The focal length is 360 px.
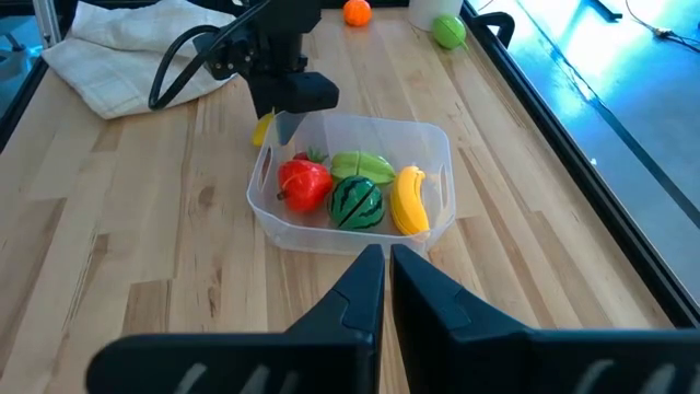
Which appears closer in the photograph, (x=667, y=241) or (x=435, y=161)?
(x=435, y=161)

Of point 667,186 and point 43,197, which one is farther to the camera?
point 667,186

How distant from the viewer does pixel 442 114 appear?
0.55 meters

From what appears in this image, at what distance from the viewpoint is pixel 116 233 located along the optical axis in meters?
0.39

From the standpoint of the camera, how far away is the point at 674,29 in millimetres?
3007

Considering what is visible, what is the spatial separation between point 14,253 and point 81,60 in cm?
32.4

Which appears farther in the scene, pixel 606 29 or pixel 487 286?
pixel 606 29

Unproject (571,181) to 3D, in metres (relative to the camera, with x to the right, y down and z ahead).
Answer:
(0.292, -0.023, 0.484)

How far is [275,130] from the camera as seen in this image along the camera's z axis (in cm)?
39.6

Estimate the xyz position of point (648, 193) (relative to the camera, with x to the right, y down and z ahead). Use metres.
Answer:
(1.570, -0.026, 1.906)

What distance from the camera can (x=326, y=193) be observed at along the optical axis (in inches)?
15.82

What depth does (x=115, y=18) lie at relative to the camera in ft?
1.95

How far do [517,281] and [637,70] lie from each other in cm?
317.7

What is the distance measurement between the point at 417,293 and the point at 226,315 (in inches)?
12.33

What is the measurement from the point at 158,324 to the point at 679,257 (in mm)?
2163

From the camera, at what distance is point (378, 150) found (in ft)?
1.47

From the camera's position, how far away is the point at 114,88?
0.48 metres

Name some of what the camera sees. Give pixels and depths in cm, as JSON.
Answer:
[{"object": "tupperware", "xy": [350, 180], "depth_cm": 38.8}]
